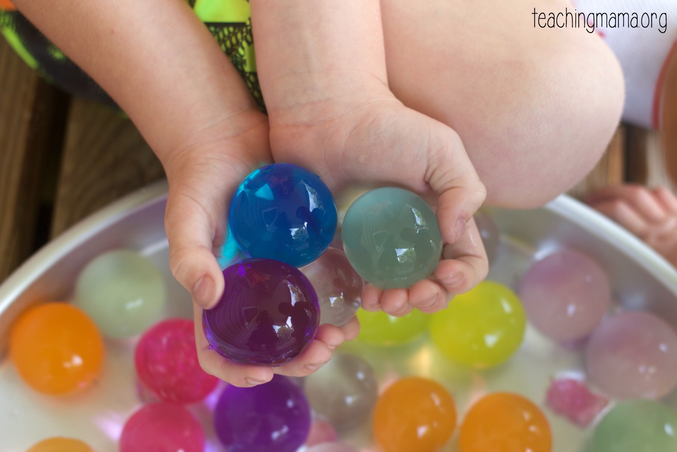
The orange water bead @ x=56, y=348: how much farther than the blue water bead @ x=284, y=215?
A: 10 cm B: 15 cm C: 7 cm

C: 7 cm

the depth at the green water bead @ x=391, y=237?
A: 64 cm B: 35 cm

B: 35 cm

Now find how far the orange water bead @ x=56, y=348 is from the gray water bead @ x=121, y=293.
A: 2 cm B: 1 cm C: 7 cm D: 4 cm

D: 4 cm

Check whether the distance from the camera to the gray water bead @ x=121, y=293 is below 30 cm.
A: No B: Yes

A: No

